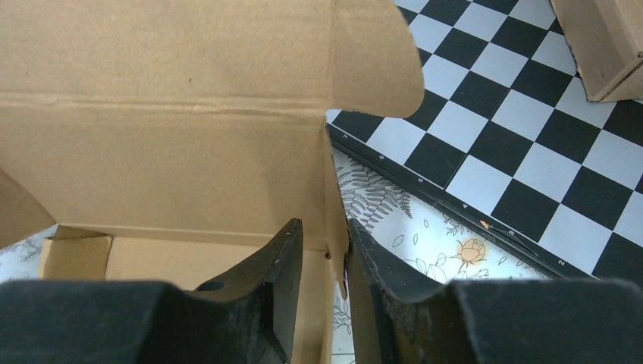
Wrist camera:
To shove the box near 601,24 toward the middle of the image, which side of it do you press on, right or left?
Right
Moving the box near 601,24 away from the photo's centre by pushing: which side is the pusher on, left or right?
Left
